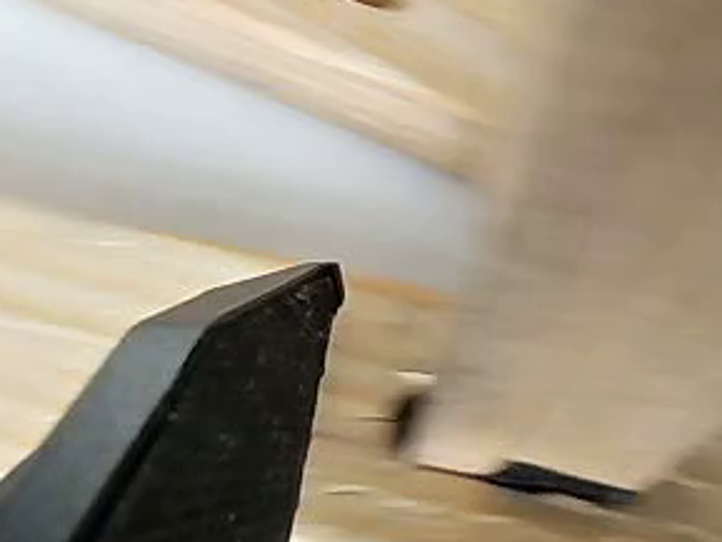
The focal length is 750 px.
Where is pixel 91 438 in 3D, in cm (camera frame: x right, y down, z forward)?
(-2.0, 1.3, 6.5)

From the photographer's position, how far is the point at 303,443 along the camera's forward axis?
0.088 m

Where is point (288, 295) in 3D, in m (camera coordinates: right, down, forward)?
(-0.007, 0.003, 0.084)

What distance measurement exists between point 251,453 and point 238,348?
1.1 cm

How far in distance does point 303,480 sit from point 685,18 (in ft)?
0.238

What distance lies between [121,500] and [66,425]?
10 millimetres

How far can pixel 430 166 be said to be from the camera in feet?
0.464

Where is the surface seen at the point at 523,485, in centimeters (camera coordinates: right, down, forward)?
(2.1, 2.8, 9.7)

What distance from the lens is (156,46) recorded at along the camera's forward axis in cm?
15.5

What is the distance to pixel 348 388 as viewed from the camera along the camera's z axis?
100mm

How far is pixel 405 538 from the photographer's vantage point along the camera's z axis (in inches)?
3.71

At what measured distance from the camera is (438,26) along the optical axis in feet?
0.481

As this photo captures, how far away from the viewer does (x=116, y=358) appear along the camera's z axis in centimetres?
7.2

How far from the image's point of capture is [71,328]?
0.350 feet

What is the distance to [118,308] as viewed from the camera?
0.107 m

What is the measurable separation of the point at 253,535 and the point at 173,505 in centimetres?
1.5
